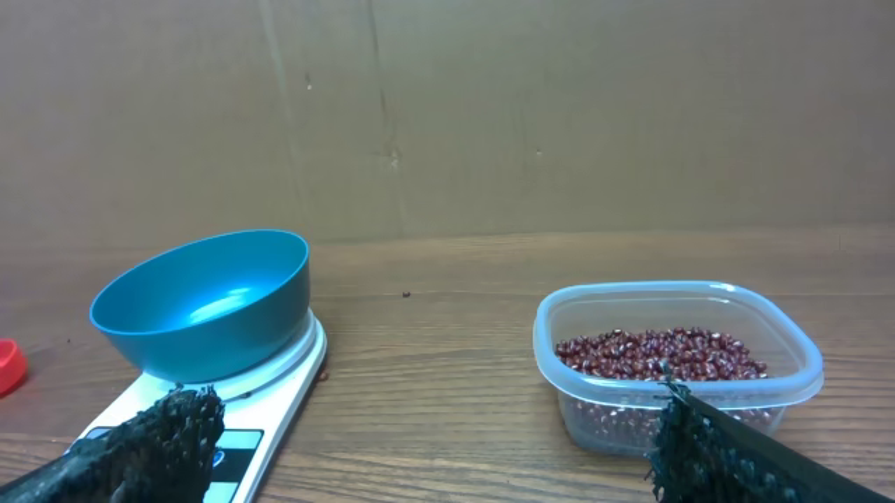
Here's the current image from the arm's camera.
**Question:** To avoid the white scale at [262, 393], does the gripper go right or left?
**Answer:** Right.

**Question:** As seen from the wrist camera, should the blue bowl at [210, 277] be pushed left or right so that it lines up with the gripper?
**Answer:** Right.

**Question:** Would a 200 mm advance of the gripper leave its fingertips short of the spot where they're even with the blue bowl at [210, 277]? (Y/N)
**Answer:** Y.

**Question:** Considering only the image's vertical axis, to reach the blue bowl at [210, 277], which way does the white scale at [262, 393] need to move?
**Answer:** Up.

